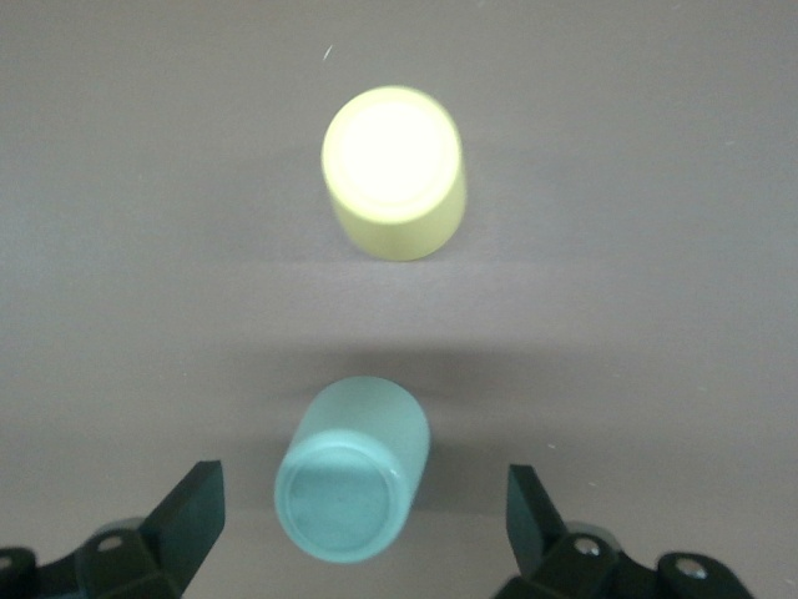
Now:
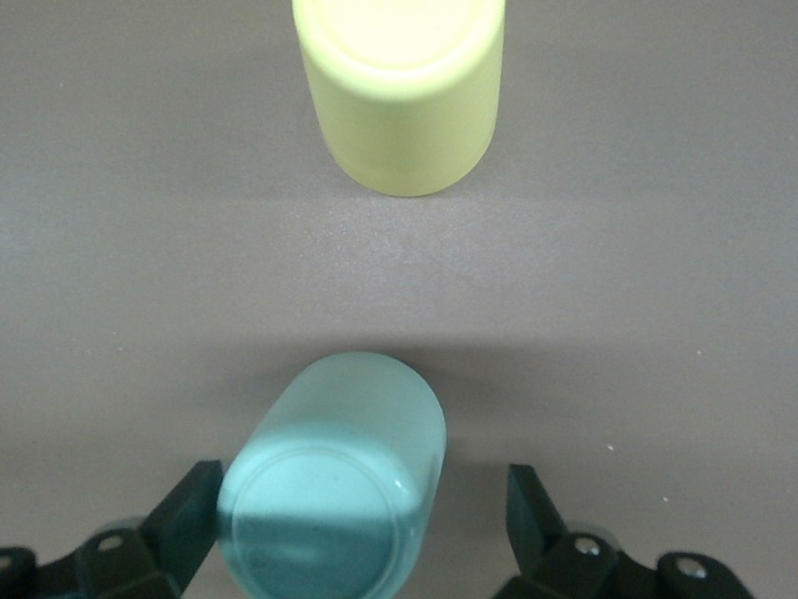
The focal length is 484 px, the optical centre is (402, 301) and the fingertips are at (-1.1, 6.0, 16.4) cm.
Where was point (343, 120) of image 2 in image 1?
[354, 227]
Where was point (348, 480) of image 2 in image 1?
[361, 469]
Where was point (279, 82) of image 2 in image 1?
[303, 176]
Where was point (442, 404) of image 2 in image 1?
[426, 414]
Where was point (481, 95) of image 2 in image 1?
[450, 210]
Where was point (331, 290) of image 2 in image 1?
[343, 323]
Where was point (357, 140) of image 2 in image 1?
[364, 235]
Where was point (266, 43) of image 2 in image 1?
[292, 145]
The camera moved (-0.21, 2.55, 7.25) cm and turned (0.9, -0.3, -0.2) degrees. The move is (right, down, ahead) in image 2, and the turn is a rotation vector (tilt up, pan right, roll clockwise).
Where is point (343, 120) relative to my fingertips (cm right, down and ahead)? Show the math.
In image 1: (354, 227)
Lens distortion: small
Corrected for the turn = (354, 227) rotated by (-0.9, 0.3, 0.2) degrees = (357, 235)
Parallax in y = 235 - 120 = 115 px
Pixels from centre = 235 - 301 = -66 px
Depth = (focal length * move down - pixels from centre * move ahead) / parallax = (484 * 2.55 - (-66) * 7.25) / 115 = (1234.2 - (-478.5)) / 115 = 1712.7 / 115 = 14.9 cm
Right of the camera = (x - centre x) * depth / focal length = (343 - 402) * 14.9 / 484 = -1.8 cm
Down from the camera = (y - centre y) * depth / focal length = (120 - 301) * 14.9 / 484 = -5.6 cm
From the fingertips = (right, down, depth) - fingertips = (-1.8, -5.6, 14.9) - (-1.1, 6.0, 16.4) = (-0.7, -11.6, -1.5) cm
Would closing now pinch that exact spot? no
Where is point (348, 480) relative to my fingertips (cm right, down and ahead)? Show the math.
In image 1: (361, 469)
Lens distortion: small
Corrected for the turn = (361, 469) rotated by (-0.9, 0.3, 0.2) degrees = (363, 477)
Parallax in x = 363 - 348 = 15 px
Pixels from centre = 363 - 402 = -39 px
Depth = (focal length * move right - pixels from centre * move ahead) / parallax = (484 * (-0.21) - (-39) * 7.25) / 15 = (-101.64 - (-282.75)) / 15 = 181.11 / 15 = 12.1 cm
Right of the camera = (x - centre x) * depth / focal length = (348 - 402) * 12.1 / 484 = -1.3 cm
Down from the camera = (y - centre y) * depth / focal length = (480 - 301) * 12.1 / 484 = 4.5 cm
From the fingertips = (right, down, depth) - fingertips = (-1.3, 4.5, 12.1) - (-1.1, 6.0, 16.4) = (-0.2, -1.5, -4.3) cm
Would closing now pinch that exact spot? no
